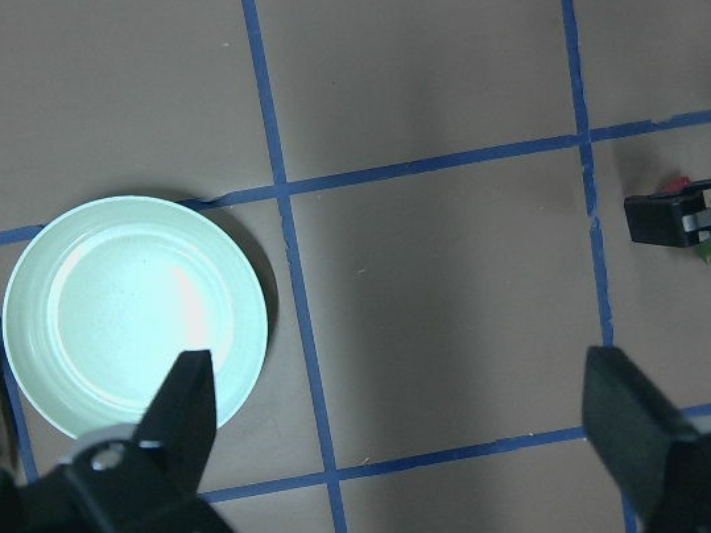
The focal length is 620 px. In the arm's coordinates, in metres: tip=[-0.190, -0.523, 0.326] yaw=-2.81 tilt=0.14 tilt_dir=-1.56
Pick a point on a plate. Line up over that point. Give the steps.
Plate: pixel (129, 282)
Going straight down, the gripper lands at: (360, 234)
Gap right in the image: about -0.172 m
Gap up in the image: about -0.034 m
Image right, in the arm's axes = (cos(yaw), sin(yaw)) = (cos(-2.81), sin(-2.81)) = (-0.946, -0.326)
Image up, in the arm's axes = (-sin(yaw), cos(yaw)) = (0.326, -0.946)
Move = gap right * image right + gap up * image up = -0.172 * (-0.946, -0.326) + (-0.034) * (0.326, -0.946) = (0.152, 0.088) m
Target = tip + move = (-0.190, -0.523) + (0.152, 0.088) = (-0.038, -0.435) m
Length of the move = sqrt(0.152^2 + 0.088^2) = 0.176 m
Lined up already (within 0.02 m)? 0.176 >= 0.02, so no
